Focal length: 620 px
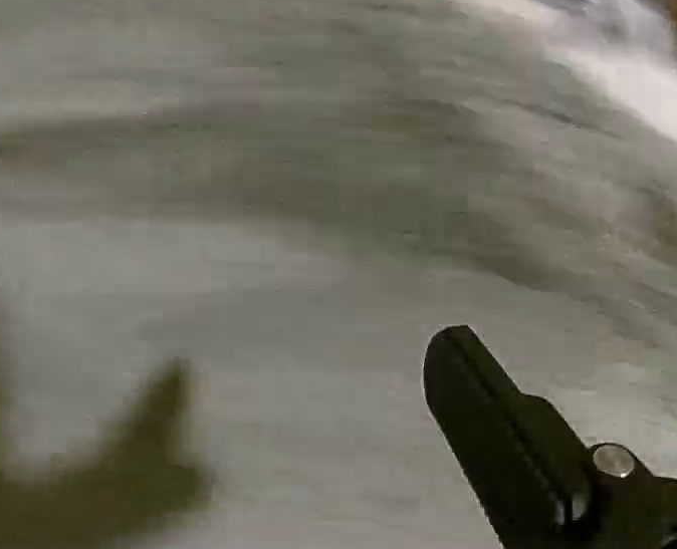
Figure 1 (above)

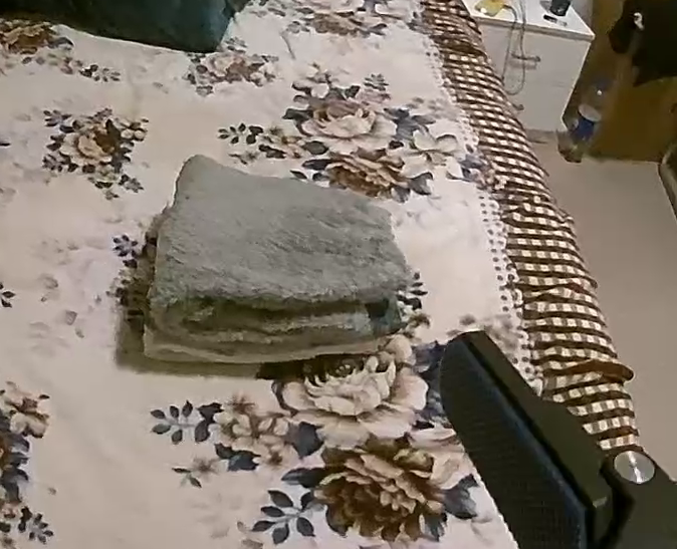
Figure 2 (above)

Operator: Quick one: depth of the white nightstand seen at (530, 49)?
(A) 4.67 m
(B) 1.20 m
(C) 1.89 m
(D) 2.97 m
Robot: C
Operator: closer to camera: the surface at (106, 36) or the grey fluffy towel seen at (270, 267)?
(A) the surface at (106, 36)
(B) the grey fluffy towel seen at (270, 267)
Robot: B
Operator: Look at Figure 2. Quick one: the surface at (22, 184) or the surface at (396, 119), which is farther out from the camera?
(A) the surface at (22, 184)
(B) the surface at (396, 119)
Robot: B
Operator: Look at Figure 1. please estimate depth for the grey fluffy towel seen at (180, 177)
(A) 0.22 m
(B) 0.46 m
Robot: A
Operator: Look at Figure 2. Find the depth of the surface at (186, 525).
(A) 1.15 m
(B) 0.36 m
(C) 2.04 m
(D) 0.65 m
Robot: D
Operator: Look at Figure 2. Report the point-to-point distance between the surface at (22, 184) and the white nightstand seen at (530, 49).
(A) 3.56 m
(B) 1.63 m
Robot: B
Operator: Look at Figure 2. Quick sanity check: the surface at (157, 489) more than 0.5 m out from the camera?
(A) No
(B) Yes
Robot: B
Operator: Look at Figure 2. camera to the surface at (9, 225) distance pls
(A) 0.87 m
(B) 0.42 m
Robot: A
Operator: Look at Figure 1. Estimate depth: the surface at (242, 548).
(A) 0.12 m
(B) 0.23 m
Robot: B
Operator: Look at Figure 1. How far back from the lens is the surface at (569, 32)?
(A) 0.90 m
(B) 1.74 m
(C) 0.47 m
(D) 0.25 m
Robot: D
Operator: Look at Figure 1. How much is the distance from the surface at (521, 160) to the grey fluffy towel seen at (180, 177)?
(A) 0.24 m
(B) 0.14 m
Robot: B
